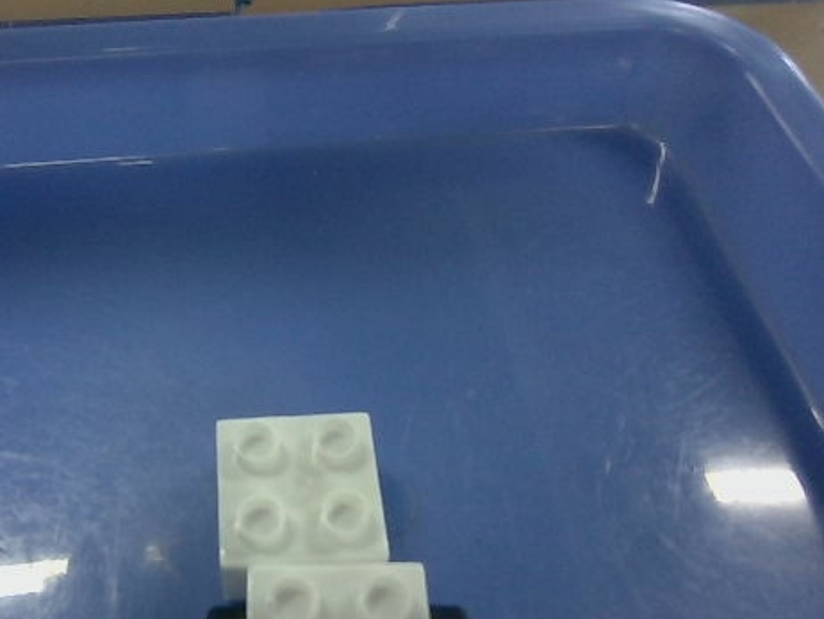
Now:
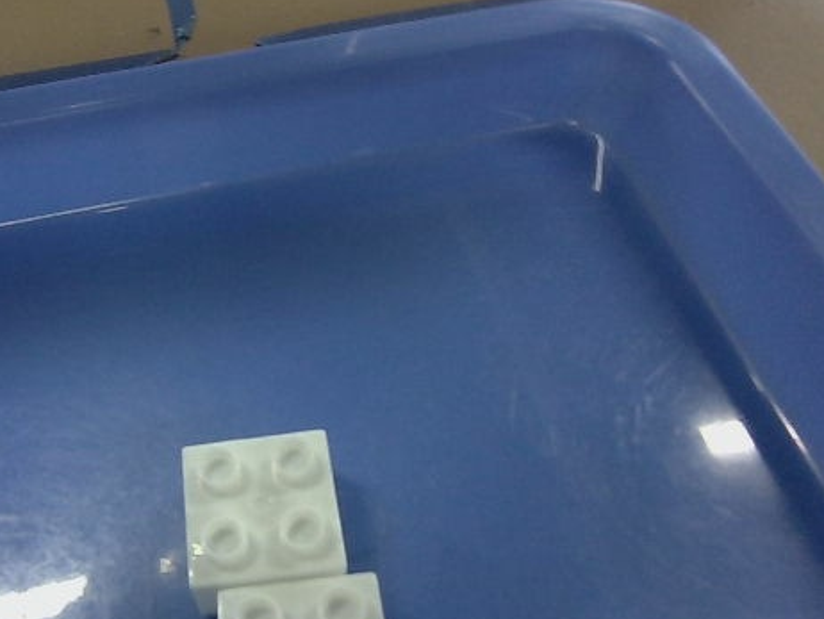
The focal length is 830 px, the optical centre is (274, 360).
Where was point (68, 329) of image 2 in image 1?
[102, 275]
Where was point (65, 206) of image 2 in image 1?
[110, 152]
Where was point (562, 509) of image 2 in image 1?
[600, 512]
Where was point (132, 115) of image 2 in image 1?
[192, 64]
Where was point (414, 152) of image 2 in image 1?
[472, 139]
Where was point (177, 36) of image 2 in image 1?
[238, 0]
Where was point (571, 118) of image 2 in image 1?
[633, 121]
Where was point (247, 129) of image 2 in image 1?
[306, 94]
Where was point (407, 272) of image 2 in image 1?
[456, 257]
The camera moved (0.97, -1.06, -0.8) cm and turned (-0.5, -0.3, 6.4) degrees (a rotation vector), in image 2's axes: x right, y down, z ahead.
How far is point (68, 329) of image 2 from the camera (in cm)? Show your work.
Match in image 1: (102, 275)
Lens distortion: small
Corrected for the turn = (102, 275) rotated by (0.5, 0.3, -6.4) degrees = (98, 287)
Parallax in y = 287 - 329 = -42 px
Pixels from centre = 287 - 360 = -73 px
Depth = (focal length * move down - pixels from centre * move ahead) / parallax = (830 * (-1.06) - (-73) * (-0.8)) / (-42) = (-879.8 - 58.4) / (-42) = -938.2 / (-42) = 22.3 cm
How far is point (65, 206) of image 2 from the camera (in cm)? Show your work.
Match in image 1: (110, 152)
Lens distortion: small
Corrected for the turn = (110, 152) rotated by (0.5, 0.3, -6.4) degrees = (92, 164)
Parallax in y = 164 - 206 = -42 px
Pixels from centre = 164 - 360 = -196 px
Depth = (focal length * move down - pixels from centre * move ahead) / parallax = (830 * (-1.06) - (-196) * (-0.8)) / (-42) = (-879.8 - 156.8) / (-42) = -1036.6 / (-42) = 24.7 cm
